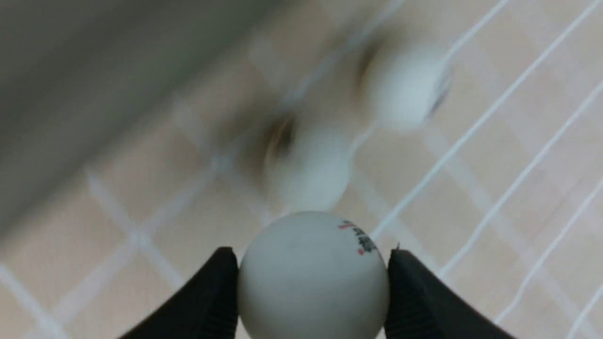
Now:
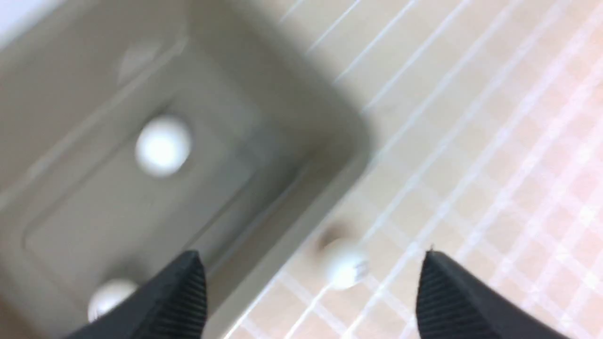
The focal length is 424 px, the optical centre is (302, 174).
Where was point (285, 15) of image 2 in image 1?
out of view
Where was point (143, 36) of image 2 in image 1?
out of view
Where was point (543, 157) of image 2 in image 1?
out of view
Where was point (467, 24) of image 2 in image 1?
out of view
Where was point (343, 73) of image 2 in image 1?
out of view
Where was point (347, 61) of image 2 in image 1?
out of view
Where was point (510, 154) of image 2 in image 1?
out of view
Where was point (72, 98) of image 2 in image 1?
out of view
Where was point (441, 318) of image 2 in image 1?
on the gripper
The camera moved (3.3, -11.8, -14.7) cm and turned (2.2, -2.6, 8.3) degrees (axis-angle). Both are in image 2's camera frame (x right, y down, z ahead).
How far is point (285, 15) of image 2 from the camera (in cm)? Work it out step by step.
Same point in image 1: out of view, so can't triangulate
Estimated depth: about 44.4 cm
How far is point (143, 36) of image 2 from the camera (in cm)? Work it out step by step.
Same point in image 1: out of view, so can't triangulate
Estimated depth: about 33.3 cm
